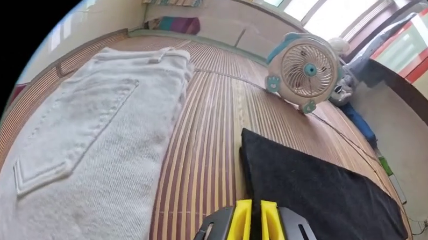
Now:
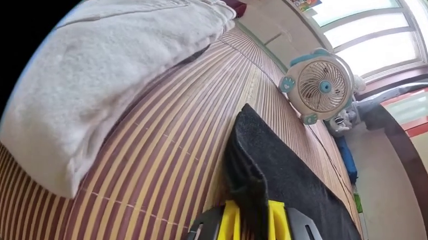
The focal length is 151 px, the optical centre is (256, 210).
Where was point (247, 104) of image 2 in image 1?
[243, 130]
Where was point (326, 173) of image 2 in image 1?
[342, 153]
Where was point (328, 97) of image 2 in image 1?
[318, 78]
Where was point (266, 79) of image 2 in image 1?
[251, 89]
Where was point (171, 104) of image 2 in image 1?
[179, 174]
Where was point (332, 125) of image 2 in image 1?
[333, 97]
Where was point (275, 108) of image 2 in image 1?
[270, 115]
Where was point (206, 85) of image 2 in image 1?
[200, 134]
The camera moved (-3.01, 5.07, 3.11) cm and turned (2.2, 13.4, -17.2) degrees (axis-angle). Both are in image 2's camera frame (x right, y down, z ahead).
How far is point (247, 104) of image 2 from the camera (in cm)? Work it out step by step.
Same point in image 1: (243, 130)
Lens distortion: too large to triangulate
Depth ≈ 27.2 cm
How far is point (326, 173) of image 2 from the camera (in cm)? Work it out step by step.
Same point in image 1: (342, 153)
Lens distortion: too large to triangulate
Depth ≈ 63.6 cm
